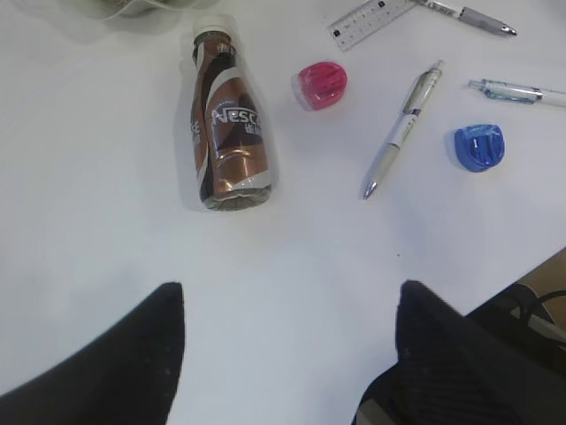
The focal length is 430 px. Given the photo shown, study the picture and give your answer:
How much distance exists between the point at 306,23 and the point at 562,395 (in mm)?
400

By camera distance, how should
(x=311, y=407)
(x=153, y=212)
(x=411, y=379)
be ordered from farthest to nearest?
(x=153, y=212), (x=311, y=407), (x=411, y=379)

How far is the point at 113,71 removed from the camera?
0.405 m

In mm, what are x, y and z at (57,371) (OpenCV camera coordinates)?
(-40, 30, 77)

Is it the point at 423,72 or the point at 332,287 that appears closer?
the point at 332,287

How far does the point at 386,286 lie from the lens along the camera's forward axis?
1.206ft

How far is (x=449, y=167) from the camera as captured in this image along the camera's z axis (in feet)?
1.274

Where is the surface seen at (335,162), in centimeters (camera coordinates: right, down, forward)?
(4.7, -3.2, 38.9)

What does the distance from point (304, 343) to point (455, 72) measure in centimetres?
27.9

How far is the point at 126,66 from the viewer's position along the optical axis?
406mm

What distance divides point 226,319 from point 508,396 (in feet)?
1.026

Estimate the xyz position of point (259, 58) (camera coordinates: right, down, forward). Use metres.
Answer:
(-0.023, -0.131, 0.409)

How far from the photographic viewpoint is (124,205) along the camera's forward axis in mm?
380

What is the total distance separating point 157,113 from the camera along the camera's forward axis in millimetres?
397

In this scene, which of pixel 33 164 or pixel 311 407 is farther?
pixel 33 164

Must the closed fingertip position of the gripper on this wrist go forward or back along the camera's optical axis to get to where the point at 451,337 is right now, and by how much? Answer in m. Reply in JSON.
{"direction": "back", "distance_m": 0.033}

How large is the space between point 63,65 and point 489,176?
39.9 centimetres

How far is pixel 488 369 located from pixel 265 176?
0.893 ft

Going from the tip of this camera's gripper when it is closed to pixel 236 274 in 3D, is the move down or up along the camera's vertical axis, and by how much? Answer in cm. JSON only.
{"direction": "down", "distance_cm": 3.3}

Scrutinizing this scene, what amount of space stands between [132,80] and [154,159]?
0.262 ft

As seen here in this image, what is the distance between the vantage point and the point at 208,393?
351 mm

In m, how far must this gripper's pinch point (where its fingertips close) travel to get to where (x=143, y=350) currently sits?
0.044

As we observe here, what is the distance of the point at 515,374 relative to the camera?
0.075 m

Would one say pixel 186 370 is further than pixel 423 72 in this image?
No

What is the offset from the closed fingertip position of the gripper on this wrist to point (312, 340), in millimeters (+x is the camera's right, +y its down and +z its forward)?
(22, 85, 238)

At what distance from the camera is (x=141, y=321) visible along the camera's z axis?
3.71 inches

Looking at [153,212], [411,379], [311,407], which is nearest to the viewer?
[411,379]
